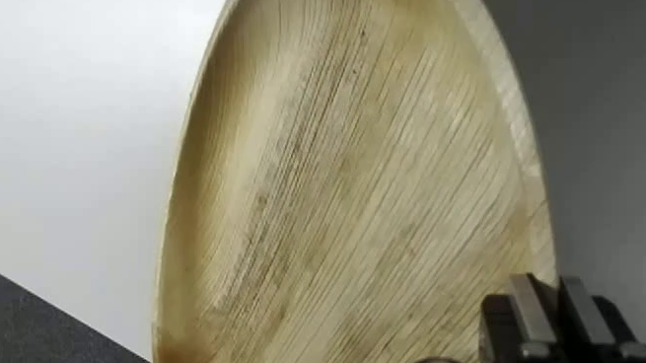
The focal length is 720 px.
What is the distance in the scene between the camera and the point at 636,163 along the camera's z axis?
0.256 meters

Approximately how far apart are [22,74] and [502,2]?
35.8 cm

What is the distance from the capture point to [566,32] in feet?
0.880

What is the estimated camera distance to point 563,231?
28.0 centimetres

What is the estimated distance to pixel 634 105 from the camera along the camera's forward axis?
254mm

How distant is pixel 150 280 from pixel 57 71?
0.146m

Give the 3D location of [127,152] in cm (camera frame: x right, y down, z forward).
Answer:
(-11.6, -1.7, 46.3)

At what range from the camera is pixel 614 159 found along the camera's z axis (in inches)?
10.31

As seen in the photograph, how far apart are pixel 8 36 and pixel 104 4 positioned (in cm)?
10.9

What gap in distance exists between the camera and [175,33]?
16.37 inches

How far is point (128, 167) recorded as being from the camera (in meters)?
0.465

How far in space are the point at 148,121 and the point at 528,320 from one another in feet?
1.122

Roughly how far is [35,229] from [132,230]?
113mm

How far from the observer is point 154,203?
455 millimetres

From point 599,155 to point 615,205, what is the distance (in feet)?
0.067

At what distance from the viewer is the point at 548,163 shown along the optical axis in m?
0.280

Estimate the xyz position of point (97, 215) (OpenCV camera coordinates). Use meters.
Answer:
(-0.145, 0.023, 0.495)

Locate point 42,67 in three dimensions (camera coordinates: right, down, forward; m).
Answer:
(-0.177, -0.072, 0.504)
